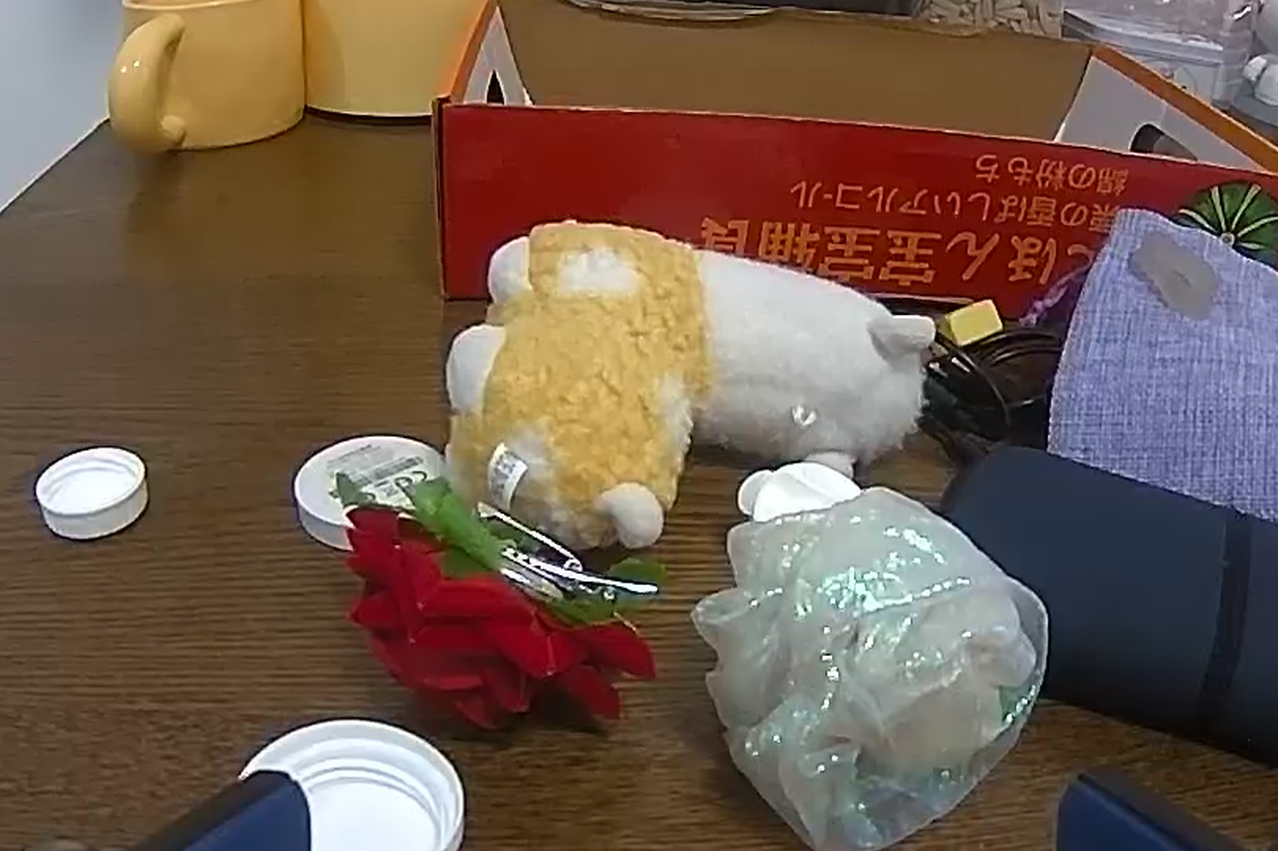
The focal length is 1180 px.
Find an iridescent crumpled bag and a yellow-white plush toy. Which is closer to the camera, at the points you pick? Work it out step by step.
Iridescent crumpled bag: pixel (876, 668), depth ≈ 19.3 cm
Yellow-white plush toy: pixel (664, 385), depth ≈ 27.3 cm
Comparison: 19.3 < 27.3
Closer to the camera: iridescent crumpled bag
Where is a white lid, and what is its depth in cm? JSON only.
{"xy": [372, 826], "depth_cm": 19.3}
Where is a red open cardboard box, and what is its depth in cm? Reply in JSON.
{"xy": [853, 196], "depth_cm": 38.7}
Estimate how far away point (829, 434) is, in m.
0.309
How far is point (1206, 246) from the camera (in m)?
0.365
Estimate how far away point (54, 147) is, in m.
0.815
